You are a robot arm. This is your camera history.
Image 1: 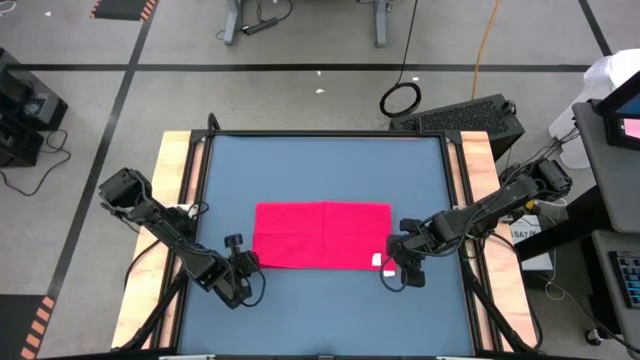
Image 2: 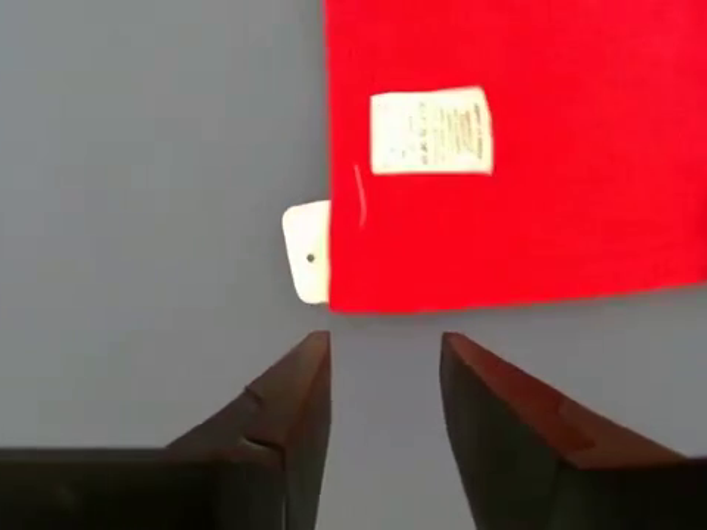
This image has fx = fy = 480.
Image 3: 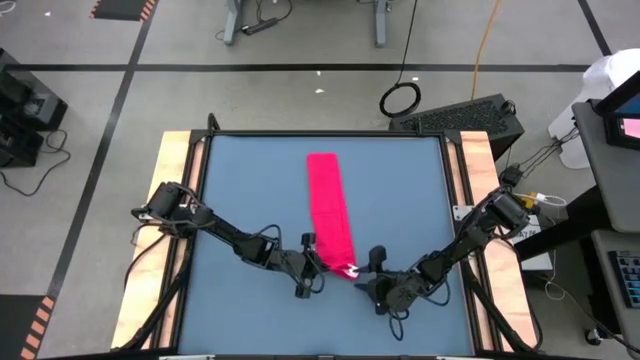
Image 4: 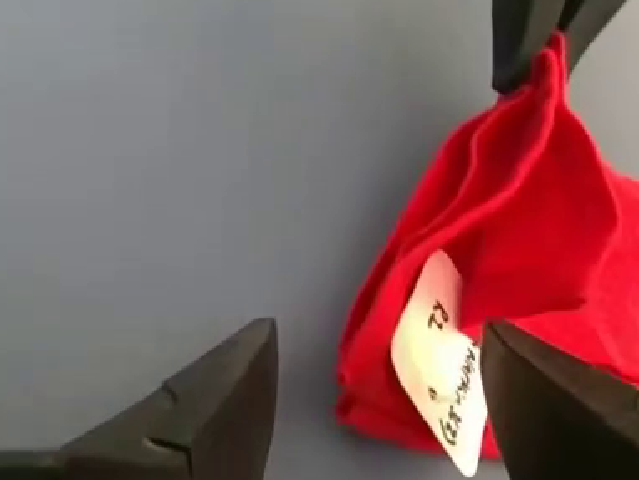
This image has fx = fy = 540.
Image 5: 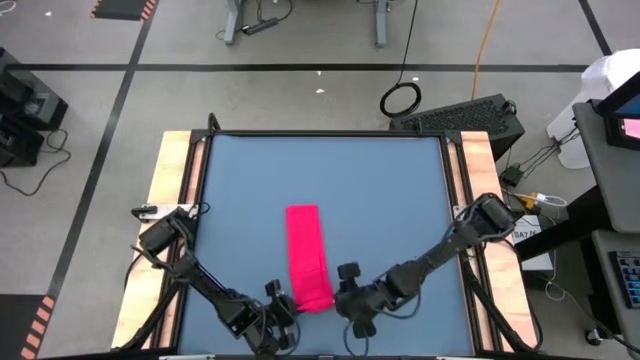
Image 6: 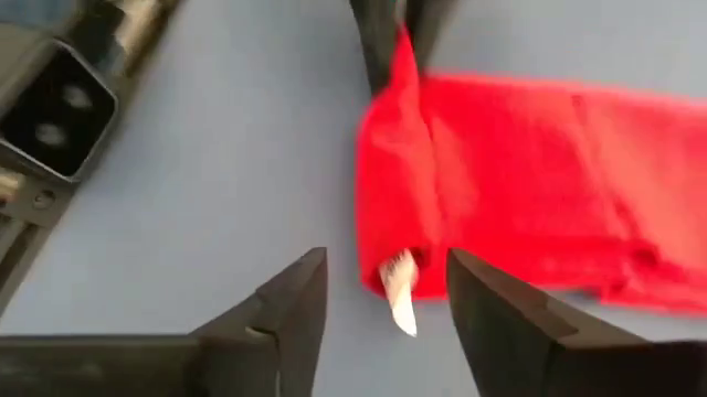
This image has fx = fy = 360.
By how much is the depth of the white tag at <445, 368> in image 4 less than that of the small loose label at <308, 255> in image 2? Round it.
6 centimetres
